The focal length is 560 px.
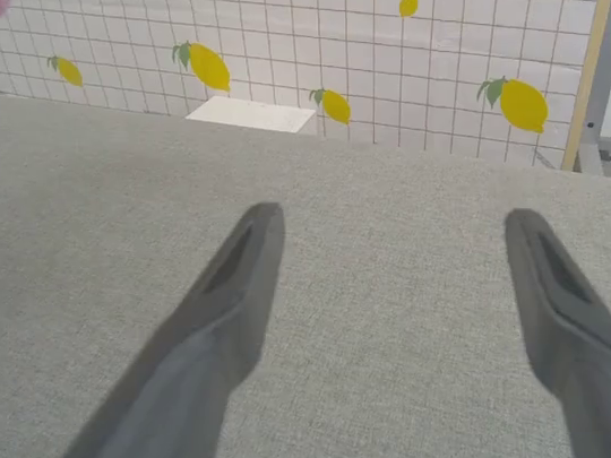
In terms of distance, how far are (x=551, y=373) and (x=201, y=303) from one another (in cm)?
5.3

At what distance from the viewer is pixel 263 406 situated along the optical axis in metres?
0.27

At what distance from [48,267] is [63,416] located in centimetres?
11.0

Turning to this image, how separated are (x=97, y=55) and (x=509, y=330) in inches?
42.89

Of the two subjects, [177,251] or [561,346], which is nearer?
[561,346]

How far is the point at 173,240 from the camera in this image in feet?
1.20

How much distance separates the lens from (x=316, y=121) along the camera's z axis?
104.2 centimetres

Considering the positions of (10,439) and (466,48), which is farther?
(466,48)

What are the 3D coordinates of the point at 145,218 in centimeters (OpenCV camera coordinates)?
(-10.5, -0.8, 38.8)

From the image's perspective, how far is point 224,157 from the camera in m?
0.46

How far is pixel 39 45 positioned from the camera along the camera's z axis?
119.3cm

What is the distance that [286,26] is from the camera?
959mm

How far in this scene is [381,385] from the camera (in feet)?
0.89

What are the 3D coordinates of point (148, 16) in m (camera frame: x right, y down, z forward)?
(-0.293, -0.400, 1.051)

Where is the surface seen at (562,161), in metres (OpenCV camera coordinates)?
(0.443, -0.115, 0.910)

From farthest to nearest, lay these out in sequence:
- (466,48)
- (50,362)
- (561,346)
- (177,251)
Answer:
(466,48)
(177,251)
(50,362)
(561,346)

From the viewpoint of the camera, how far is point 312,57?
3.202ft

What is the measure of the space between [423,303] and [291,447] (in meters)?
0.10

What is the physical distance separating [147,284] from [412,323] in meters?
0.15

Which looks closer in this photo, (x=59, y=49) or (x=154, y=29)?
(x=154, y=29)

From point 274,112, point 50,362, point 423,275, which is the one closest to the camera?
point 50,362

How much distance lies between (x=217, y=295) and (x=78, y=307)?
10.34 inches

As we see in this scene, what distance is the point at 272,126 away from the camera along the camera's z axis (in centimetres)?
98.7
